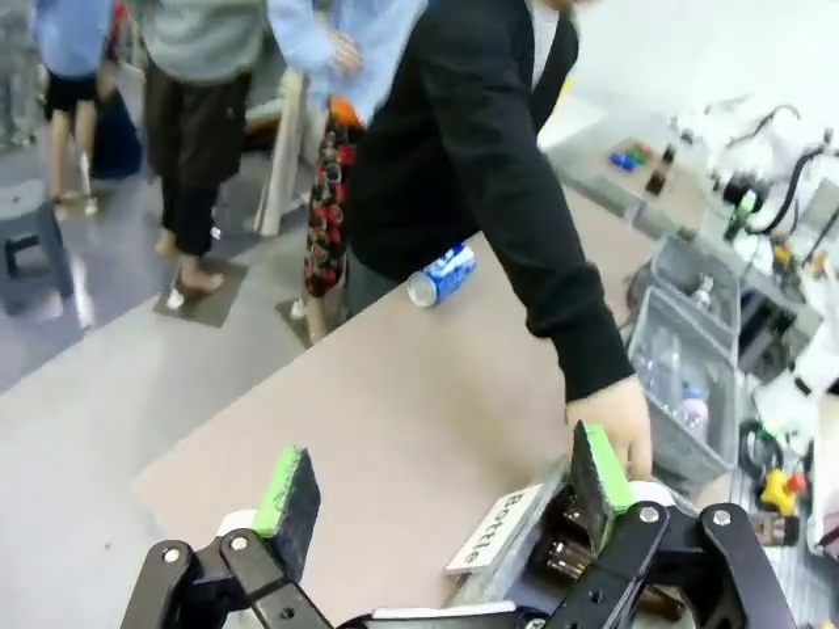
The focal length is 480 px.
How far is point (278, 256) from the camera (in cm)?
207.0
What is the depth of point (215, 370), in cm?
155.0
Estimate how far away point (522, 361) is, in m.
0.67
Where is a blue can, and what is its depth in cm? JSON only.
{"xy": [443, 275], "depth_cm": 68.9}
